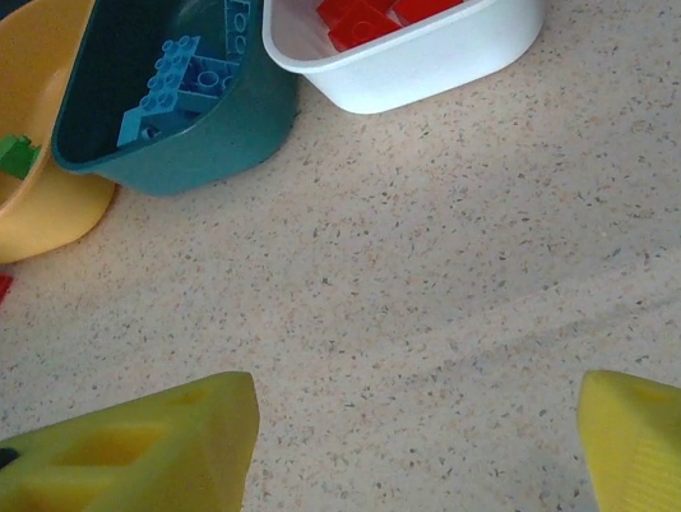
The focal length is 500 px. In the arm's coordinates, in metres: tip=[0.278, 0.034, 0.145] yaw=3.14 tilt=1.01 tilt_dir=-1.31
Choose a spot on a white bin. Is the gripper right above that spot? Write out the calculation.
White bin: at (467, 42)
Going straight down, the gripper lands at: (543, 441)
Gap right in the picture ≈ -0.006 m
Gap up in the picture ≈ 0.182 m
Picture right, in the arm's axes = (cos(yaw), sin(yaw)) = (cos(3.14), sin(3.14)) = (-1.000, 0.002)
Picture up, in the arm's axes = (-sin(yaw), cos(yaw)) = (-0.002, -1.000)
Move = gap right × picture right + gap up × picture up = -0.006 × (-1.000, 0.002) + 0.182 × (-0.002, -1.000) = (0.006, -0.182) m
Target = tip + move = (0.278, 0.034) + (0.006, -0.182) = (0.284, -0.148) m
Distance to move = √(0.006² + (-0.182)²) = 0.182 m
Lined up (within 0.02 m)? 0.182 ≥ 0.02, so no
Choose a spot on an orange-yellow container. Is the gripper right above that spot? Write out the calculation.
Orange-yellow container: at (47, 208)
Going straight down, the gripper lands at: (543, 441)
Gap right in the picture ≈ -0.304 m
Gap up in the picture ≈ 0.149 m
Picture right, in the arm's axes = (cos(yaw), sin(yaw)) = (cos(3.14), sin(3.14)) = (-1.000, 0.002)
Picture up, in the arm's axes = (-sin(yaw), cos(yaw)) = (-0.002, -1.000)
Move = gap right × picture right + gap up × picture up = -0.304 × (-1.000, 0.002) + 0.149 × (-0.002, -1.000) = (0.304, -0.150) m
Target = tip + move = (0.278, 0.034) + (0.304, -0.150) = (0.582, -0.116) m
Distance to move = √(0.304² + (-0.150)²) = 0.339 m
Lined up (within 0.02 m)? 0.339 ≥ 0.02, so no
